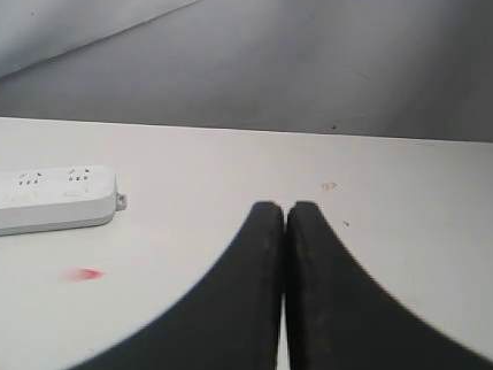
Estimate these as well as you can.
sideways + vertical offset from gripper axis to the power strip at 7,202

231 mm to the left / 171 mm down

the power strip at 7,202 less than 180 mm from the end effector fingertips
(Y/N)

N

